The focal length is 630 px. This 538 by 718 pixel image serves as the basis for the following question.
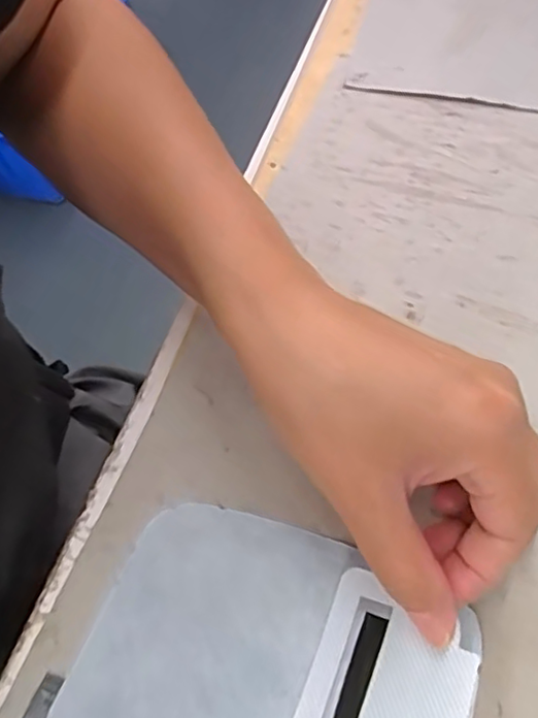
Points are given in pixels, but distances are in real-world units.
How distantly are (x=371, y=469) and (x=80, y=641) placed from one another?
12.5 centimetres

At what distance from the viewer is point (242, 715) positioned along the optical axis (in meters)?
0.22

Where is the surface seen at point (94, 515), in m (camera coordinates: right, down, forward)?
(-0.066, 0.061, 0.263)

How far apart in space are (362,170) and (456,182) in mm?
51

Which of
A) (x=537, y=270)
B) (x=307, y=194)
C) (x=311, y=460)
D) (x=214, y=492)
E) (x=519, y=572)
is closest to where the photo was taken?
(x=311, y=460)

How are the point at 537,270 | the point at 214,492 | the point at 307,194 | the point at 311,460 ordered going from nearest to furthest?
the point at 311,460 → the point at 214,492 → the point at 537,270 → the point at 307,194

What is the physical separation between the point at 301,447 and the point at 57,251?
349mm

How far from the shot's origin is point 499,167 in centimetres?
32.5

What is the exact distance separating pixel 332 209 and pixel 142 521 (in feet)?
0.58

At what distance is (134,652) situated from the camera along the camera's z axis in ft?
0.76

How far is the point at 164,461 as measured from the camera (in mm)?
266

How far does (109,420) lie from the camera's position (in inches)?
16.51

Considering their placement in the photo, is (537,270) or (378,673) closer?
(378,673)

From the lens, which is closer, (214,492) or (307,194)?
(214,492)

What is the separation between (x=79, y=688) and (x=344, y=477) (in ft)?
0.39

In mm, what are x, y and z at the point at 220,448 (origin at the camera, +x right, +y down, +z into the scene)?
(-18, 36, 267)

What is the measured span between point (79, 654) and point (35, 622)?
0.069 ft

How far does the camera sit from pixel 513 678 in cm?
20.9

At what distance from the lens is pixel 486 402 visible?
0.18m

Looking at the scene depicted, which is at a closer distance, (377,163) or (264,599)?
(264,599)

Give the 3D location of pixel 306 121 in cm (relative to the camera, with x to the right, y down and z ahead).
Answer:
(2.3, -13.6, 36.0)

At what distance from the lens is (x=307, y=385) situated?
0.19 m

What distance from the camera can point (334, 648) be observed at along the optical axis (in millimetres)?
220
